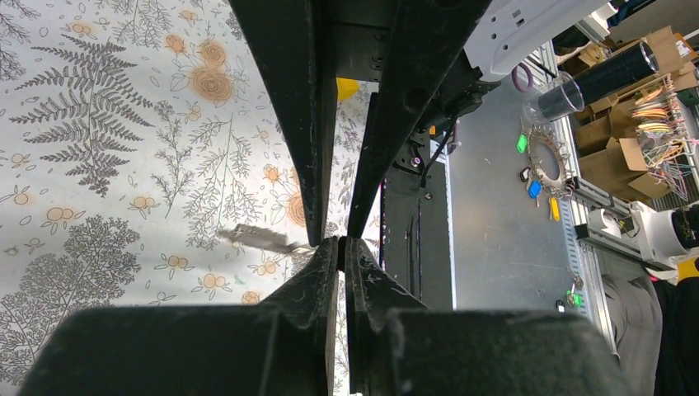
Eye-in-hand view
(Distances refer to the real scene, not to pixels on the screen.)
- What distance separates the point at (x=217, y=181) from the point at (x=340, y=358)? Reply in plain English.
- Looks like 22.7 cm.
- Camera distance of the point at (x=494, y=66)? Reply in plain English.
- 39.7 cm from the camera.
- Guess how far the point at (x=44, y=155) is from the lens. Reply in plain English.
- Depth: 28.9 cm.
